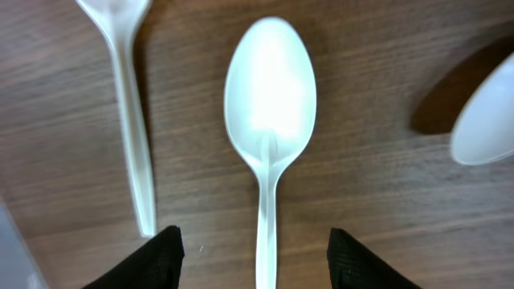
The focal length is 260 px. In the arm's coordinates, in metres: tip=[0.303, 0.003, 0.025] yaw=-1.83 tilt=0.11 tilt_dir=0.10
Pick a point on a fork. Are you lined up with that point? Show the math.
Fork: pixel (116, 15)
Where the gripper would land: (257, 189)
Gap right in the picture ≈ -0.058 m
Gap up in the picture ≈ 0.079 m
Picture right, in the arm's axes = (cos(yaw), sin(yaw)) = (cos(-1.83), sin(-1.83)) = (-0.256, -0.967)
Picture up, in the arm's axes = (-sin(yaw), cos(yaw)) = (0.967, -0.256)
Move = gap right * picture right + gap up * picture up = -0.058 * (-0.256, -0.967) + 0.079 * (0.967, -0.256) = (0.091, 0.036) m
New position = tip + move = (0.303, 0.003) + (0.091, 0.036) = (0.394, 0.039) m
Length of the move = sqrt(0.091^2 + 0.036^2) = 0.098 m
Lined up (within 0.02 m)? 0.098 >= 0.02, so no
